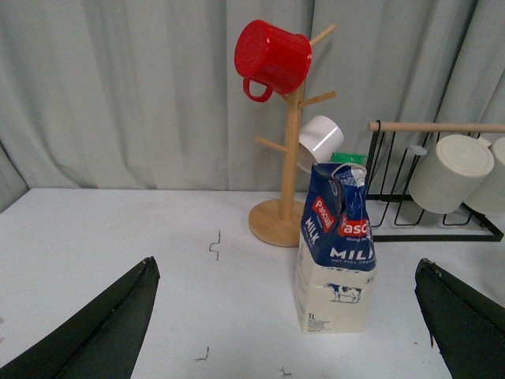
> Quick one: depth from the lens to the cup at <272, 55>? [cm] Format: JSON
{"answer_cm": 34.7}
